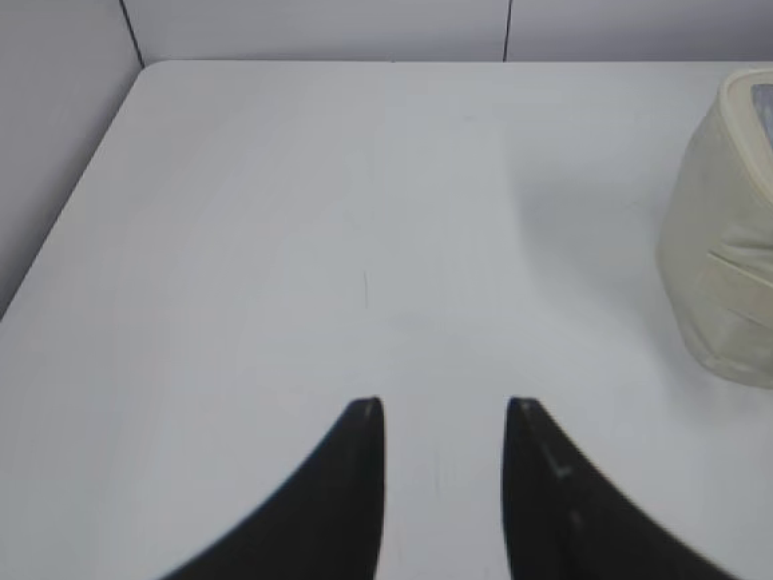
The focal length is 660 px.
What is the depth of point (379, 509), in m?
0.111
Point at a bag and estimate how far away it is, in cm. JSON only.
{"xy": [750, 289], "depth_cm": 36.5}
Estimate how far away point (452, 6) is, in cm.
69.4
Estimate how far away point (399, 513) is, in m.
0.357
